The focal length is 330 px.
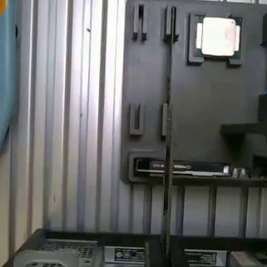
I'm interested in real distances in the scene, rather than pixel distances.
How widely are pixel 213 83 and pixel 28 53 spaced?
21.9 centimetres

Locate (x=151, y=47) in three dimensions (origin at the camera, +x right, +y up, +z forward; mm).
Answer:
(21, 98, 383)

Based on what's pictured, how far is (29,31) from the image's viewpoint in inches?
15.32

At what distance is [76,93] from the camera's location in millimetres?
390

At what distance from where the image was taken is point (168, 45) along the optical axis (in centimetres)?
38.4

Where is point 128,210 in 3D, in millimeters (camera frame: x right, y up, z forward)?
(-6, -93, 390)

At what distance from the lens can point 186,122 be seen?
383mm

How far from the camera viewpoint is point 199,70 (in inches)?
15.13

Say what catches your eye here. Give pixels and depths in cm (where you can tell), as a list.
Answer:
- fixture tray (146,83): 38.3 cm
- ram (168,115)
- processor chip (217,37): 37.2 cm

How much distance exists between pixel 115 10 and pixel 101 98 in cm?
10.5

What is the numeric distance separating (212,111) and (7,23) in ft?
0.798

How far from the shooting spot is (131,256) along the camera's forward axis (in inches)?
14.61

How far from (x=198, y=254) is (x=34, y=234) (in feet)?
0.624

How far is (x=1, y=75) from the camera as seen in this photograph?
34.5 centimetres

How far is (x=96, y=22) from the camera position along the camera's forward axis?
0.393 m
